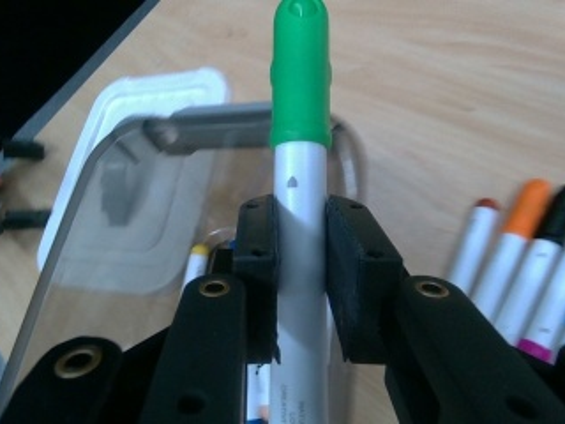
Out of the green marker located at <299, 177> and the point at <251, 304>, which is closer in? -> the point at <251, 304>
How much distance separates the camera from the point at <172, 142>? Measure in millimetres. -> Close to 239 millimetres.
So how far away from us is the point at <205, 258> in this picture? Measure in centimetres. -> Its depth is about 31.0 centimetres.
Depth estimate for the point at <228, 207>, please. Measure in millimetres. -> About 338 millimetres from the camera.
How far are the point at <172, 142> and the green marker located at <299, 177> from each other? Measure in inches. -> My estimate is 6.3 inches.
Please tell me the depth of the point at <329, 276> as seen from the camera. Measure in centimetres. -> Somewhere near 9.8 centimetres.
